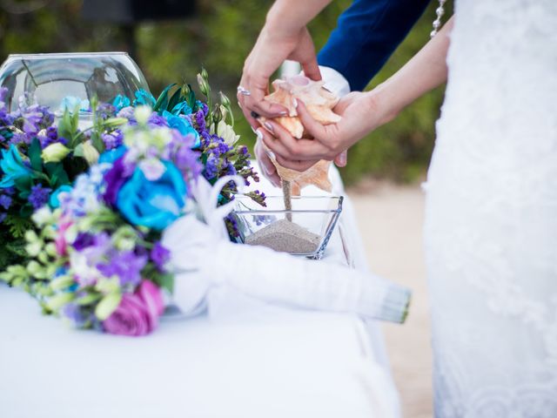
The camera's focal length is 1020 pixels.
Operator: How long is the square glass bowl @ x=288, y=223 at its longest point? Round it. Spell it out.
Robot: Fourteen centimetres.
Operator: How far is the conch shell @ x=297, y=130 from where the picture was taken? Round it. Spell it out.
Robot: One hundred forty-five centimetres.
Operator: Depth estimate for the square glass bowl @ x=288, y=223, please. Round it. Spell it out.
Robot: One hundred forty-five centimetres.
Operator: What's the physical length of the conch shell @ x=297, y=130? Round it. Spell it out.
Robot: Sixteen centimetres.
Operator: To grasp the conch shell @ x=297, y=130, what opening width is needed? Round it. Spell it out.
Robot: Eleven centimetres.
